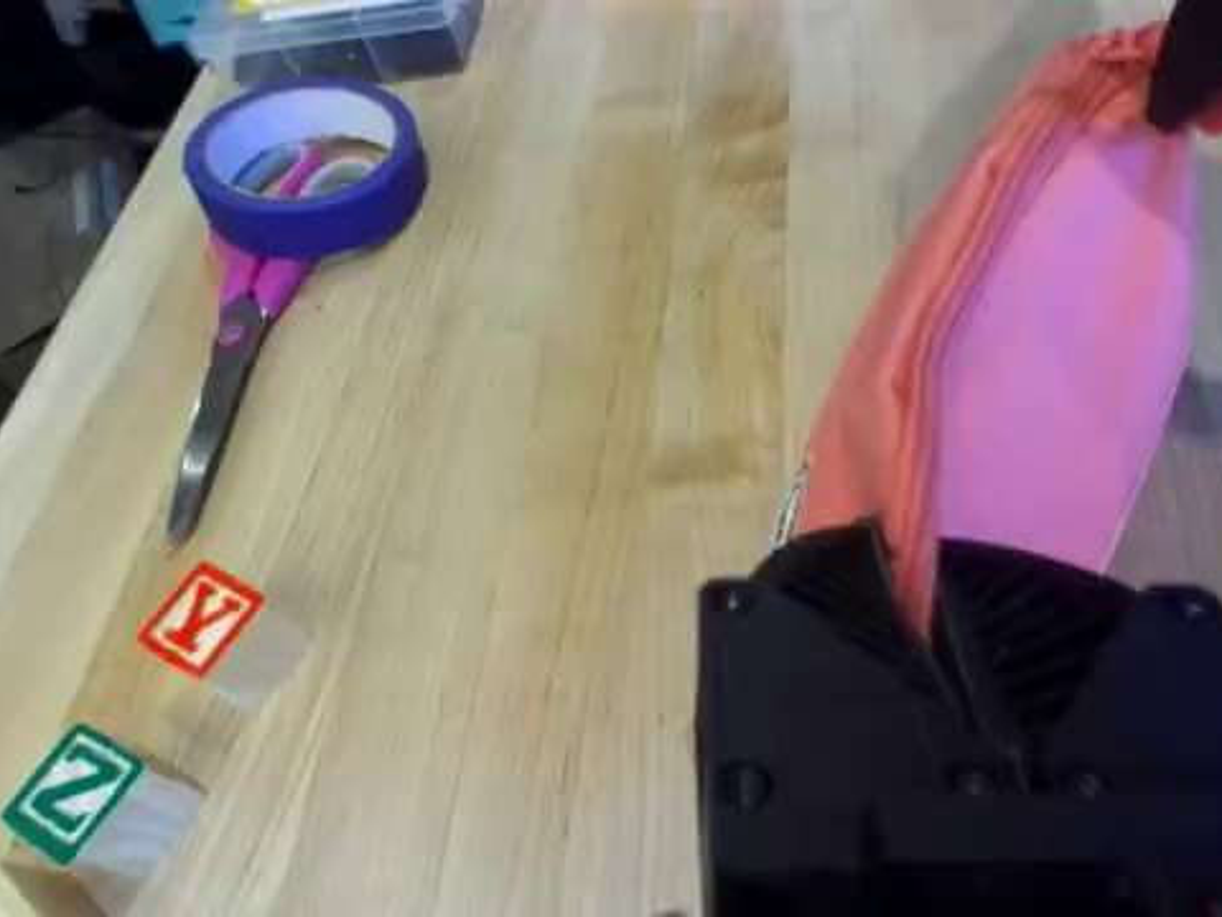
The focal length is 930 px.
the block at 215,632 real-world length = 1.6 in
the blue tape roll physical width = 3.6 in
the block at 215,632 vs the blue tape roll nearer camera = the block
depth to the purple-handled scissors = 15.2 in
